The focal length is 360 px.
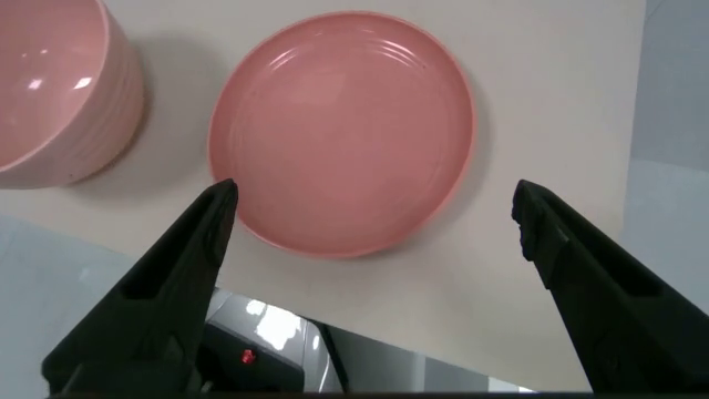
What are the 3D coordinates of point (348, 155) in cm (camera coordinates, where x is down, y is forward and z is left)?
(-2.9, 23.8, 0.2)

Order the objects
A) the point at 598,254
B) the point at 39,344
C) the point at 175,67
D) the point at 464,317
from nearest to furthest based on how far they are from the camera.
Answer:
the point at 598,254, the point at 464,317, the point at 175,67, the point at 39,344

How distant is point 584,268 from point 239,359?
82.4cm

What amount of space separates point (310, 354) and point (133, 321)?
0.76m

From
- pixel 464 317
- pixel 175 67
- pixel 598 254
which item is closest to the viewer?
pixel 598 254

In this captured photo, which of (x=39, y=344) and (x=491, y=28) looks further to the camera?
(x=39, y=344)

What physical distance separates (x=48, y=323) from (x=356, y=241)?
141.5 cm

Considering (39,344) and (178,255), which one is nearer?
(178,255)

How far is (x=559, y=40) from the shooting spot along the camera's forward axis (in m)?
0.22

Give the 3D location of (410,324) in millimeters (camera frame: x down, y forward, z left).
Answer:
(71, 207, -34)

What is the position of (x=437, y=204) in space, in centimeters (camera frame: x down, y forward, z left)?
(0.3, 20.2, -4.8)

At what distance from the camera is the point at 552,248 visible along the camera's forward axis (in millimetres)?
98

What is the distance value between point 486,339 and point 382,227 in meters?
0.08

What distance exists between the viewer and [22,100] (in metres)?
0.27

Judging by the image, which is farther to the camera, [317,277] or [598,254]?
[317,277]

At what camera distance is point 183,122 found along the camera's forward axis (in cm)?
27.0

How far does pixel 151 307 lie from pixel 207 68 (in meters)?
0.25

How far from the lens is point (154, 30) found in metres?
0.29

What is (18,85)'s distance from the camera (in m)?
0.27

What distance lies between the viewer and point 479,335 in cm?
19.8

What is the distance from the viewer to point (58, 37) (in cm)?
26.9

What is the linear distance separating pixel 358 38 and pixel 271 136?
8.9 centimetres

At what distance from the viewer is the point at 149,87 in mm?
283
